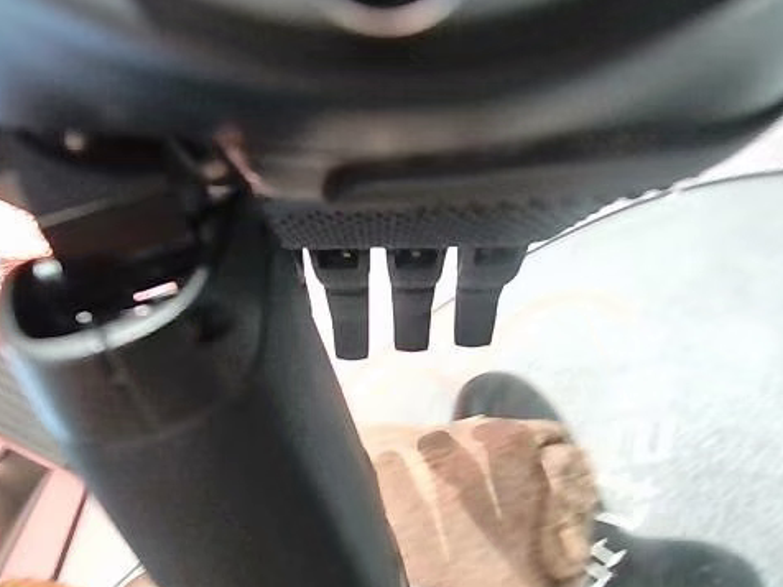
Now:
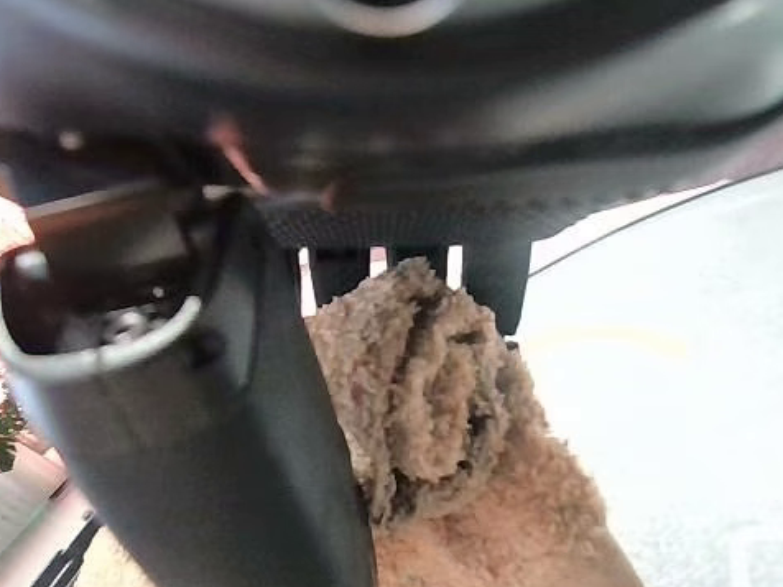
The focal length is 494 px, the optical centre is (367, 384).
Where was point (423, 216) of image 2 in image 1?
on the gripper
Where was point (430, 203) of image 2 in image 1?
on the gripper
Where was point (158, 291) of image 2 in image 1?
moved
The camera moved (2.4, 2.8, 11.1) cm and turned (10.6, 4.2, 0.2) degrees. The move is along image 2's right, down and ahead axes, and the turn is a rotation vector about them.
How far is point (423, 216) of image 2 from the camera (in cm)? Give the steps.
Same point in image 1: it moves with the camera, so can't triangulate
Estimated depth ≈ 6.9 cm
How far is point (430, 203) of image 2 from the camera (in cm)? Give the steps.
Same point in image 1: it moves with the camera, so can't triangulate
Estimated depth ≈ 6.5 cm
